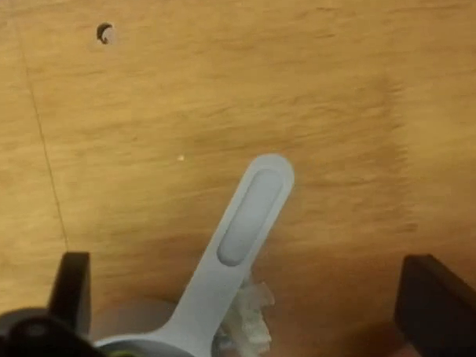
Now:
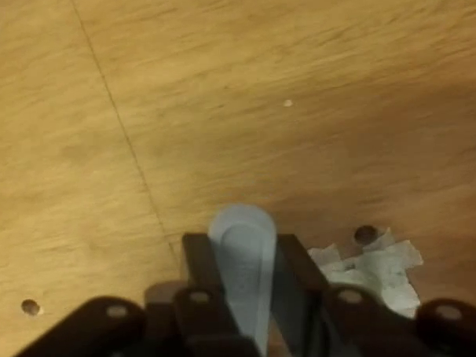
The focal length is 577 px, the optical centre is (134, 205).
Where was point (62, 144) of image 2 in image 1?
out of view
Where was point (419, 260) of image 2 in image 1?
[271, 300]
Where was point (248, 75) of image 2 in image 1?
[153, 132]
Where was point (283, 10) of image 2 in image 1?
[183, 86]
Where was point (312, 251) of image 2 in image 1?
[189, 285]
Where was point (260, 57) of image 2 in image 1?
[163, 118]
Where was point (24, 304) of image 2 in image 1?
out of view
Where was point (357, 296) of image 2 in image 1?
on the gripper
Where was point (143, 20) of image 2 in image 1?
[76, 77]
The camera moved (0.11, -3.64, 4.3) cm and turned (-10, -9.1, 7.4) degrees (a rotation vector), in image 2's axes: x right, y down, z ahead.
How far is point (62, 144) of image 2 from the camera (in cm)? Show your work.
Match in image 1: out of view, so can't triangulate
Depth ≈ 24.3 cm
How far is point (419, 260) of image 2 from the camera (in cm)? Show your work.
Match in image 1: (271, 300)
Lens distortion: small
Corrected for the turn = (271, 300) rotated by (10, 9.1, -7.4) degrees = (376, 176)
Shift in y = 176 - 260 = -84 px
Pixels from centre = 176 - 205 = -29 px
Depth = (focal length × move down - pixels from centre × move ahead) / shift = (577 × (-3.64) - (-29) × 4.3) / (-84) = (-2100.28 - (-124.7)) / (-84) = -1975.58 / (-84) = 23.5 cm
